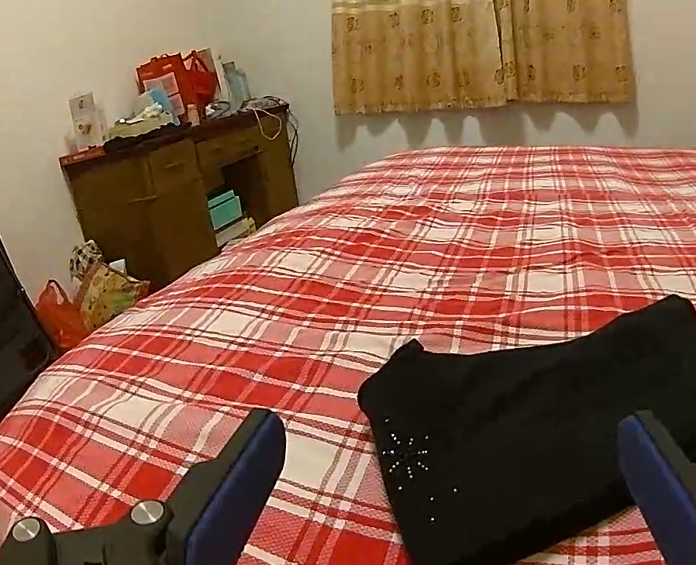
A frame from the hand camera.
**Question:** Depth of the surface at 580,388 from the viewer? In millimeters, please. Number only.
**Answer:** 299

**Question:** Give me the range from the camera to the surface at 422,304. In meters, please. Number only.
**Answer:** 0.529

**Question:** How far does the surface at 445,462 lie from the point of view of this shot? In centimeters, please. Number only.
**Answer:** 27.8

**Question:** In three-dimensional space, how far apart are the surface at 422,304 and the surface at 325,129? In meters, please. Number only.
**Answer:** 2.289

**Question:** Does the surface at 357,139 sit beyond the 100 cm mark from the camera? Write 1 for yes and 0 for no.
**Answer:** 1

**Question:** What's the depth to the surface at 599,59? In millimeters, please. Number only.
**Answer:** 1864

